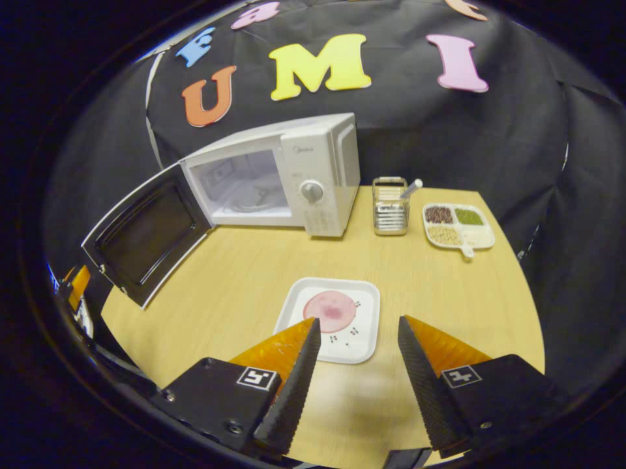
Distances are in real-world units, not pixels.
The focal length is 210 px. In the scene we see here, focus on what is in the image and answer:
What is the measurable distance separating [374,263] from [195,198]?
1.563 feet

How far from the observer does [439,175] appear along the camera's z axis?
595 millimetres

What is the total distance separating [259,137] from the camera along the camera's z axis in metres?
0.335

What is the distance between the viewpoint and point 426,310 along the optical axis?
10.14 inches

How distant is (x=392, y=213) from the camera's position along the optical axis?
40.1cm

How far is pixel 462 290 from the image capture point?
10.36 inches

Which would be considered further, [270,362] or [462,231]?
[462,231]

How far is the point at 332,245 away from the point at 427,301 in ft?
0.737

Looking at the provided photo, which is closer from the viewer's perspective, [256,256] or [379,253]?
[379,253]

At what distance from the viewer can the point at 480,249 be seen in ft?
1.030

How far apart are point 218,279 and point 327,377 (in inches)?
11.94

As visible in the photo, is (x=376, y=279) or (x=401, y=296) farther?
(x=376, y=279)

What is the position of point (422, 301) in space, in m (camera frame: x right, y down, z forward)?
(0.164, 0.119, 0.272)

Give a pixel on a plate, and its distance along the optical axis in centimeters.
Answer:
(362, 341), 24.7 centimeters

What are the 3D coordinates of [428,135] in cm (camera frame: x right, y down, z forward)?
(35.2, -36.9, 52.0)

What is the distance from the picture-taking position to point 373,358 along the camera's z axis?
22.0cm

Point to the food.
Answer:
(330, 311)

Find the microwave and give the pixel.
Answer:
(270, 176)

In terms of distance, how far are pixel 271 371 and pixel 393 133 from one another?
709 millimetres

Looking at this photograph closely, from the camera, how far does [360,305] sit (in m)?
0.295
